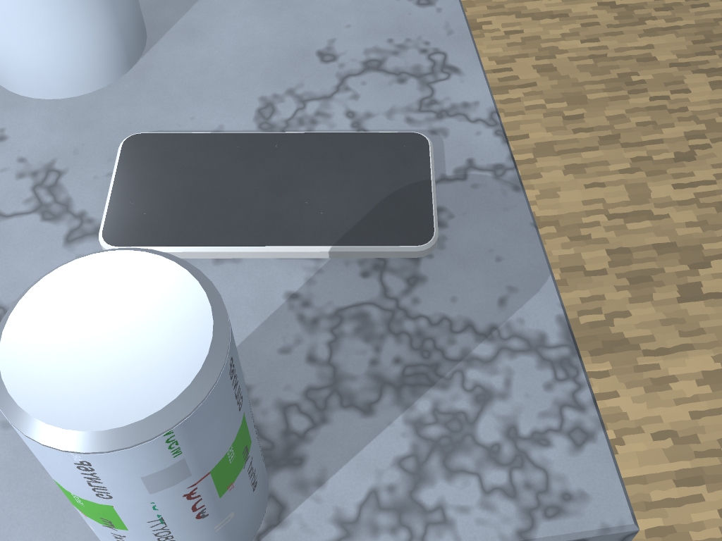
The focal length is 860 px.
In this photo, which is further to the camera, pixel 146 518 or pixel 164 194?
pixel 164 194

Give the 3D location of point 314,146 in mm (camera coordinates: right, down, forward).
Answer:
(-24, -62, 433)

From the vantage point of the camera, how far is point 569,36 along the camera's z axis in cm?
182.0

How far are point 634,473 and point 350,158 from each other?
38.57 inches

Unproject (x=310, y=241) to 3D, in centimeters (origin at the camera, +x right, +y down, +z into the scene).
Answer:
(-2.3, -1.3, 39.8)

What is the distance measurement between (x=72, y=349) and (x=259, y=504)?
11.2cm

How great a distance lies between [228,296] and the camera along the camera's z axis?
39.0cm

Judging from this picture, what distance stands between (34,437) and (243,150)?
0.236 meters

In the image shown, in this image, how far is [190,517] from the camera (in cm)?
26.9

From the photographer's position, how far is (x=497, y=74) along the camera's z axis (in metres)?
1.752

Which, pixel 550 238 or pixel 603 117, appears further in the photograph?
pixel 603 117

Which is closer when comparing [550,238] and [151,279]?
[151,279]

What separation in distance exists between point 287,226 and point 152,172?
0.250ft

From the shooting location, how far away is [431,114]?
1.502ft

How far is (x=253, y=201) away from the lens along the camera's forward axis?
1.354ft

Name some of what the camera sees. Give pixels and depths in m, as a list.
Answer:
- can [135, 398]: 0.224 m

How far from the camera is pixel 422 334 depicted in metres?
0.378

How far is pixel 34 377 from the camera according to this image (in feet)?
0.749
